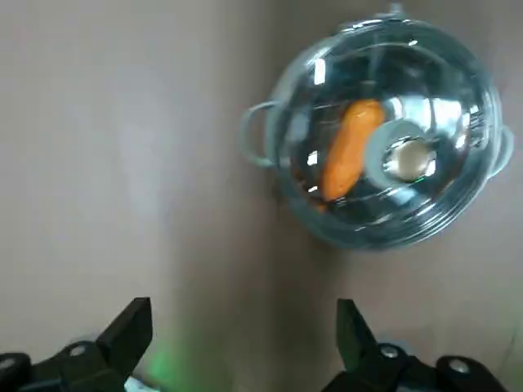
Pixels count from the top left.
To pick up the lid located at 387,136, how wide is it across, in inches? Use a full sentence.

Edge to edge, the lid located at 387,136 spans 9.4 in.

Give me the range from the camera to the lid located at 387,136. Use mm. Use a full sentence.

The z-distance from the camera to the lid located at 387,136 is 281 mm.

